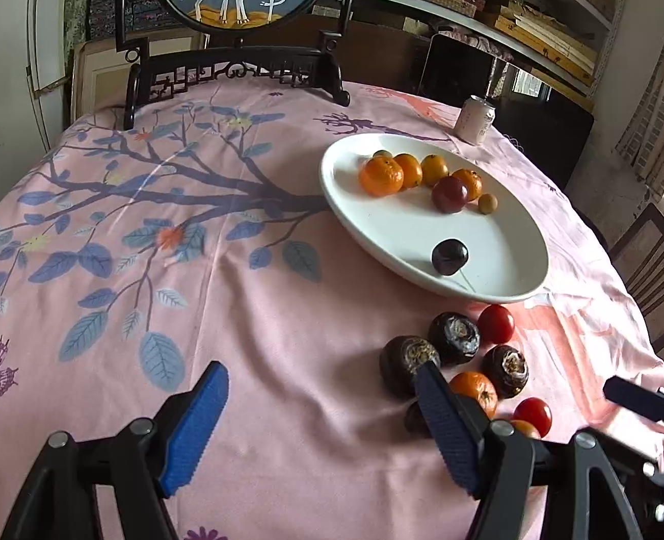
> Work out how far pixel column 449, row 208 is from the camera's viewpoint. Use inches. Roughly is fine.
12 inches.
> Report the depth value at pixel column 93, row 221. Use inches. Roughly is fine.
9 inches.
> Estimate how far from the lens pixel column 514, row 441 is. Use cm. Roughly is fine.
6 centimetres.
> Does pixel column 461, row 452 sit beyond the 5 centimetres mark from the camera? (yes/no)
Yes.
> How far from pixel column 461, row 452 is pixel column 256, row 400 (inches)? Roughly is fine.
5 inches.
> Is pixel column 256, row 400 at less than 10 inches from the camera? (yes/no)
Yes.
